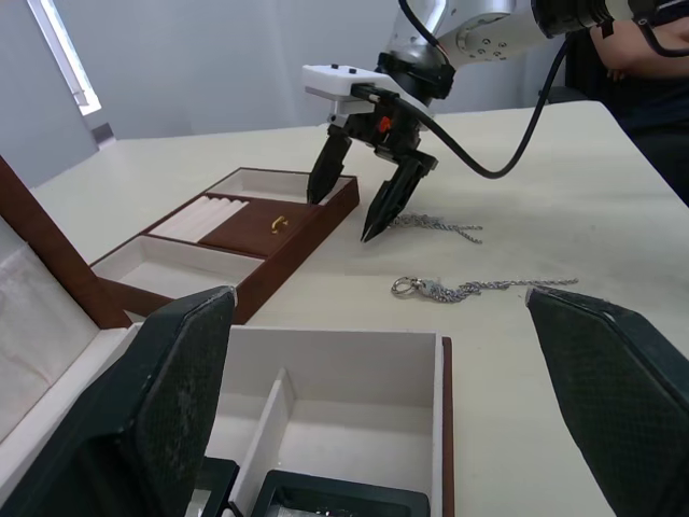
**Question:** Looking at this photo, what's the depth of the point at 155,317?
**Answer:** Maybe 7.5cm.

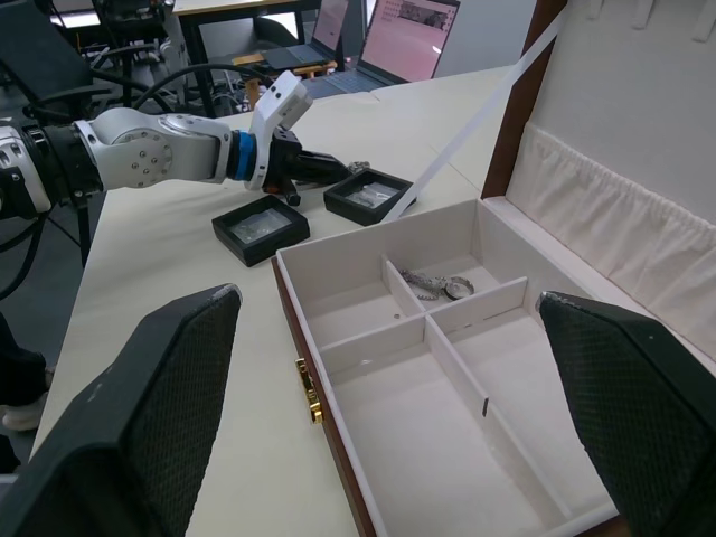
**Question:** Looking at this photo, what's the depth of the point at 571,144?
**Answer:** Maybe 28.6cm.

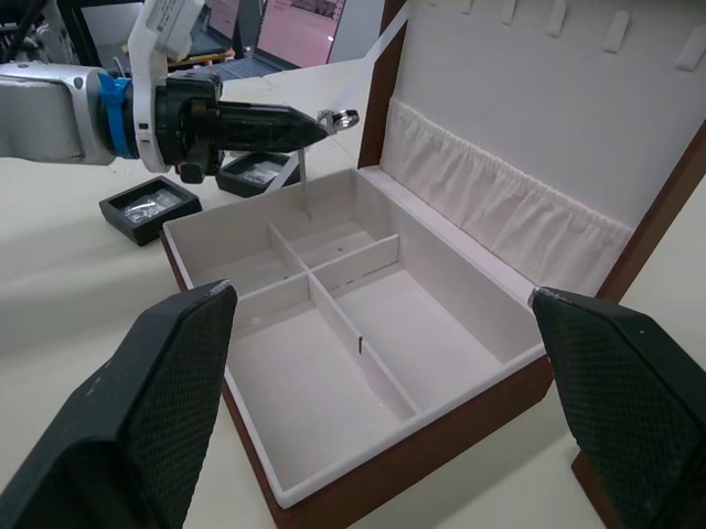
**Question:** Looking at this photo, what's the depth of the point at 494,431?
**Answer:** Maybe 24.5cm.

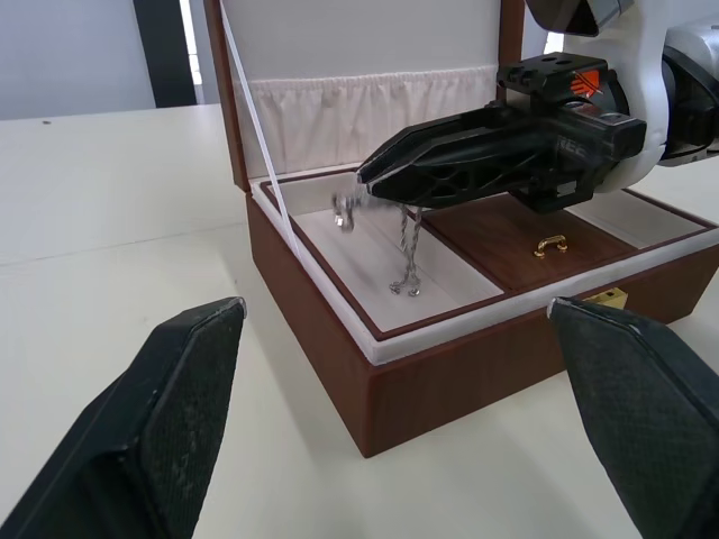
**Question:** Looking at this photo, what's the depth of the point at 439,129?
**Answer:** Maybe 19.6cm.

